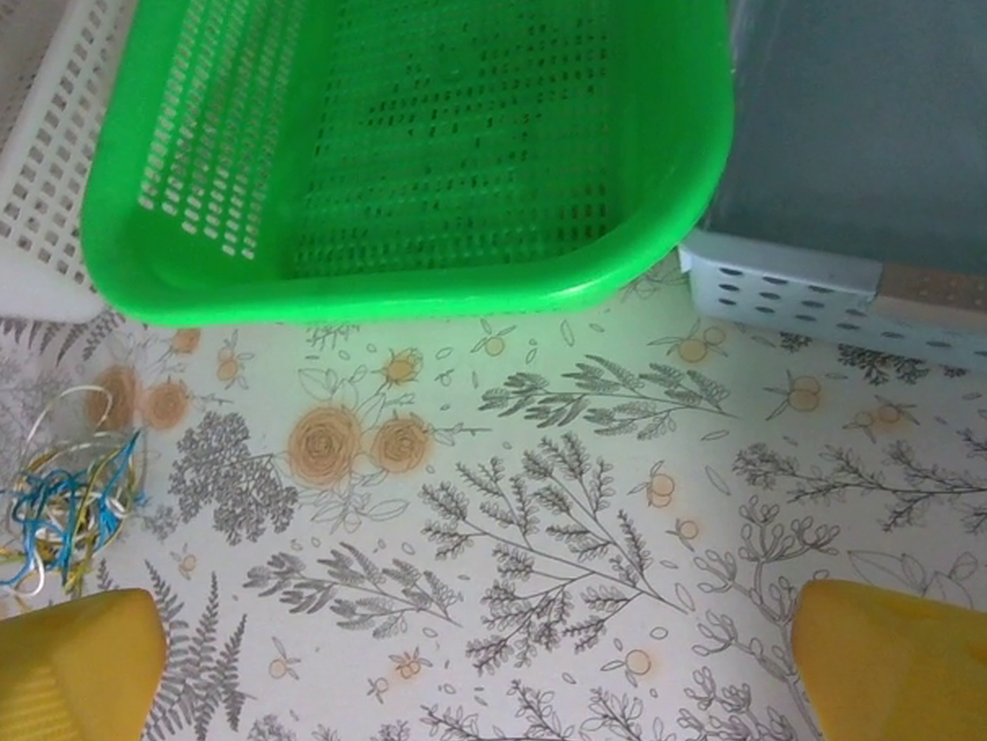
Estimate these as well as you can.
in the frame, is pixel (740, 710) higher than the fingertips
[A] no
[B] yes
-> A
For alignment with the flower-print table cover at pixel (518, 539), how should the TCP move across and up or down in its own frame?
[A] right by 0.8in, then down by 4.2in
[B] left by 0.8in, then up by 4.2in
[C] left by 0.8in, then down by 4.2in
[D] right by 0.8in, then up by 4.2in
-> A
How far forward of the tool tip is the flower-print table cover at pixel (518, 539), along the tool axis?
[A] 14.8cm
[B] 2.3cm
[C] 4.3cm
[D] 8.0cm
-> A
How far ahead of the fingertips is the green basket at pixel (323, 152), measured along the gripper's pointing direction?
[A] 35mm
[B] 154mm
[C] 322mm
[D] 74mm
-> C
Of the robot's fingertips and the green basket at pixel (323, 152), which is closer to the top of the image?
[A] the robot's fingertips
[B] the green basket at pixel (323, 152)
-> B
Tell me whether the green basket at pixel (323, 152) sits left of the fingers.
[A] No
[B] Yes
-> B
